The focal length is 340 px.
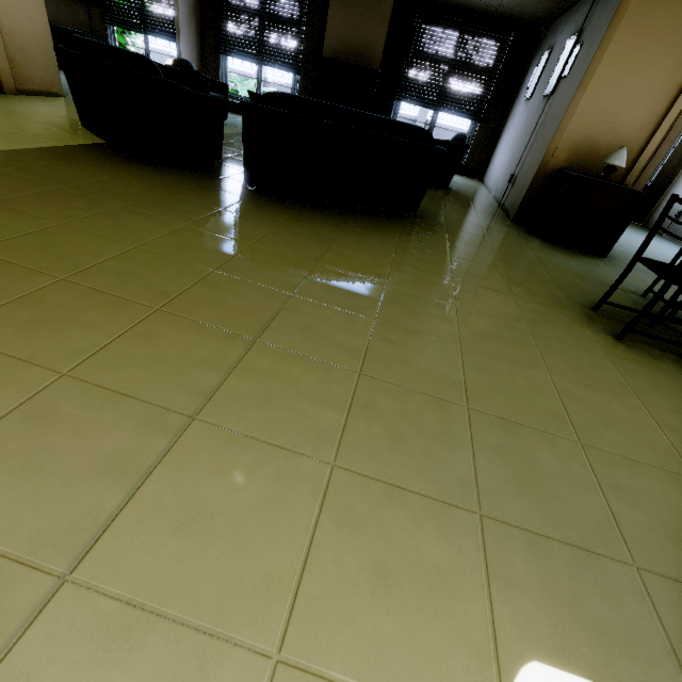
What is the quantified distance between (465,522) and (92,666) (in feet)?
3.17

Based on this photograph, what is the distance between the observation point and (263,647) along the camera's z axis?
74cm

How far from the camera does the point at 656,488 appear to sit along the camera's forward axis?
1.36m

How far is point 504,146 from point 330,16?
460 cm

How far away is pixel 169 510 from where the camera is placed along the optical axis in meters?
0.92

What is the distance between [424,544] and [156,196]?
3081mm

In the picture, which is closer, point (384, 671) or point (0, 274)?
point (384, 671)

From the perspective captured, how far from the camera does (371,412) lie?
136 cm

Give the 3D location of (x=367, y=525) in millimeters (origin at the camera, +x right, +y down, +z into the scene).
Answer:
(76, 541, 998)

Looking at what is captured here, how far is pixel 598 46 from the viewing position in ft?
12.8

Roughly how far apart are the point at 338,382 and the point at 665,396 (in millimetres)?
1928

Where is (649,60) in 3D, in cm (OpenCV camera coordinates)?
(350, -318, 387)

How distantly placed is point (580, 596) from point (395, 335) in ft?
4.05

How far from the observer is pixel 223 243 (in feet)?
7.69

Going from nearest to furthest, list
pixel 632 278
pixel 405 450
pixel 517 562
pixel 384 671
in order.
1. pixel 384 671
2. pixel 517 562
3. pixel 405 450
4. pixel 632 278

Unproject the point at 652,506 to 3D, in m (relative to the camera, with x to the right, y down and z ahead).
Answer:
(1.17, 0.62, 1.28)

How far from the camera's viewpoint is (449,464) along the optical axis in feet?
4.07

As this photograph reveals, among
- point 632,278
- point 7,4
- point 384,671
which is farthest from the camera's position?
point 7,4

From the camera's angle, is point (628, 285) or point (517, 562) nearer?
point (517, 562)

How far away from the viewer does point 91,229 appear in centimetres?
210

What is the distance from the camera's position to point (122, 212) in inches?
94.5

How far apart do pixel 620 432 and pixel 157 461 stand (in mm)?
1953

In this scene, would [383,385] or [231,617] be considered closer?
[231,617]
